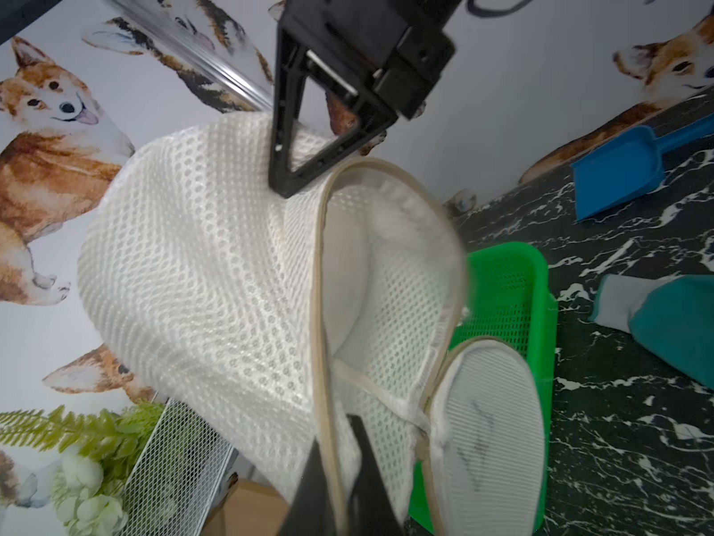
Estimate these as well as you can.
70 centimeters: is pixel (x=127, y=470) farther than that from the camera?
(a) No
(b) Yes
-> a
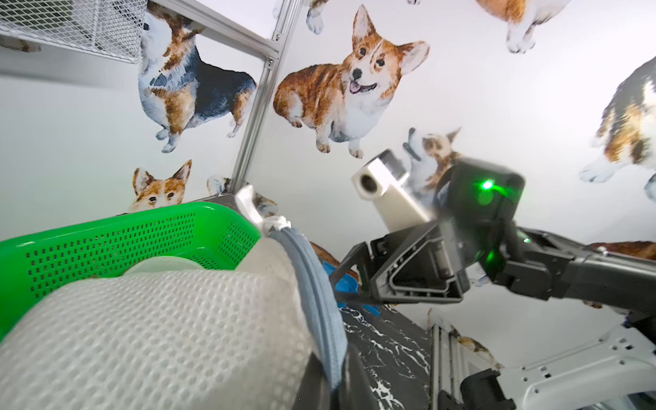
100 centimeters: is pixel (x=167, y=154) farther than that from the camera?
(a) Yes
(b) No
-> b
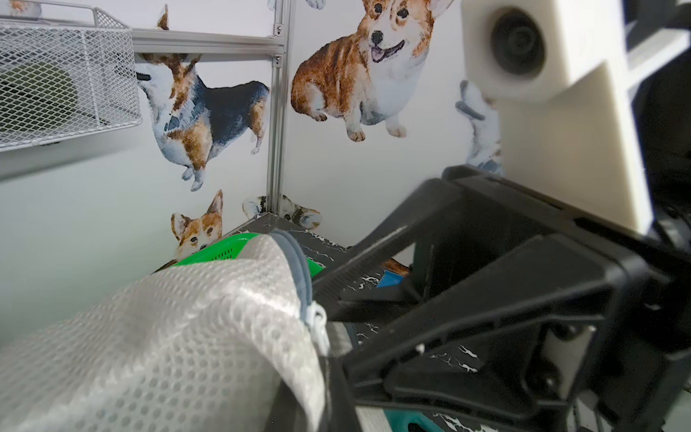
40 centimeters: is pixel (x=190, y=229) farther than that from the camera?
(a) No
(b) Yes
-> b
